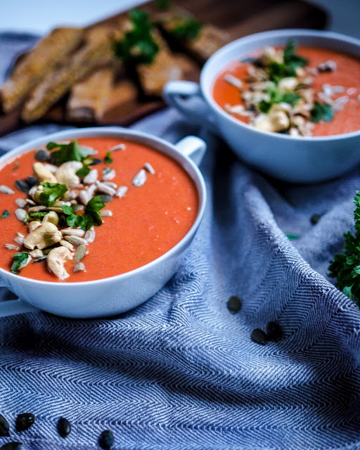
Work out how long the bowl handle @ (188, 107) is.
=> I'd guess 51mm.
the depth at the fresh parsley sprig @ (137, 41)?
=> It's about 711mm away.
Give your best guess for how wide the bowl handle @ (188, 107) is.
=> Roughly 23mm.
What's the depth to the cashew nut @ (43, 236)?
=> Around 513mm.
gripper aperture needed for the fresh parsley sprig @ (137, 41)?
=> About 45mm across.
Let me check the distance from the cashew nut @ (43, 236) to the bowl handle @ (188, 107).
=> 194mm
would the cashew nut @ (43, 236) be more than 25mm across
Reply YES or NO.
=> NO
